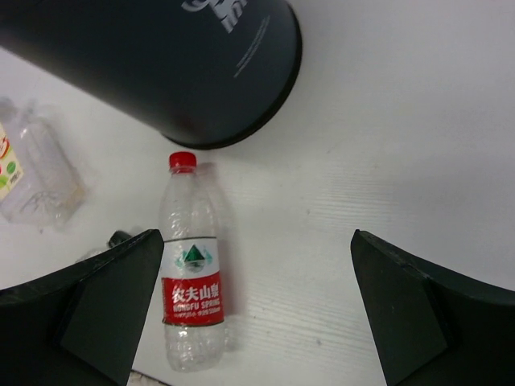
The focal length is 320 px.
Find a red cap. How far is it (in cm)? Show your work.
Location: (181, 158)
Endpoints: (169, 162), (195, 162)
Size in the image = 195 - 169 = 26 px
Real size ≈ 3.0 cm
Depth = focal length × real size / size in the image = 320 × 3.0 / 26 = 36.9 cm
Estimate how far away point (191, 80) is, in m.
0.260
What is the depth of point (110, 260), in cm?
10.2
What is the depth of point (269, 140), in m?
0.365
